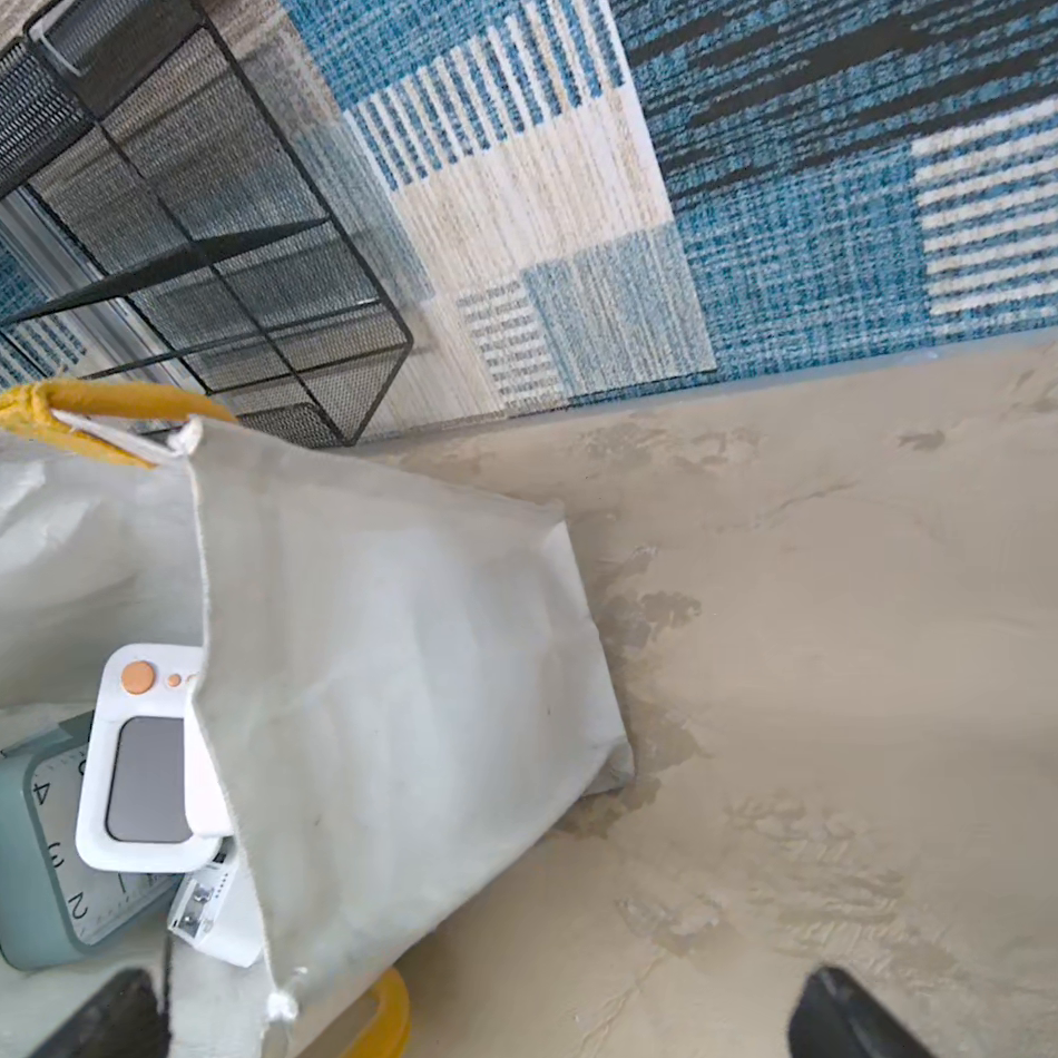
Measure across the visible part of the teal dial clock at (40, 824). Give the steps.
Actual span ≈ 9.9 cm
Opposite edges: (2, 752), (103, 944)
Span in pixels = sqrt((103 - 2)^2 + (944 - 752)^2) = 217 px
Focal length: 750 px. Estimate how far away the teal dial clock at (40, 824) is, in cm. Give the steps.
Distance from the camera = focal length * actual span / span in pixels = 750 * 9.9 / 217 = 34.2 cm
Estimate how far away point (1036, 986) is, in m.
0.25
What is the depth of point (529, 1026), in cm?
32.2
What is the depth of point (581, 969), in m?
0.33
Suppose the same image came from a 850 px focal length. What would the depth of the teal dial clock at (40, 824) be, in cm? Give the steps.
Distance from the camera = focal length * actual span / span in pixels = 850 * 9.9 / 217 = 38.8 cm
